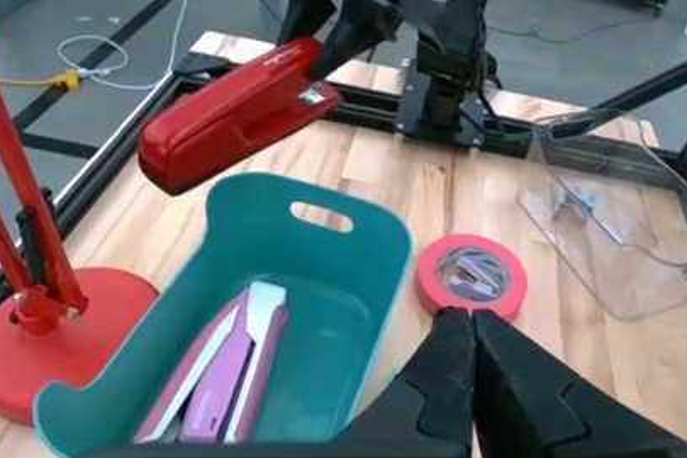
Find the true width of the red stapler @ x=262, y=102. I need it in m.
0.057 m.
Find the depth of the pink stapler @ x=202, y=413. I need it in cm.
41.8 cm.
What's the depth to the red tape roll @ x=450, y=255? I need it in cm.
60.1 cm.
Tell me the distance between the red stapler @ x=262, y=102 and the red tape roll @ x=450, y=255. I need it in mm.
269 mm.
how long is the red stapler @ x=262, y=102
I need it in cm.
14.0 cm.
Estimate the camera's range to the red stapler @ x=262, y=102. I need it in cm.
41.2 cm.
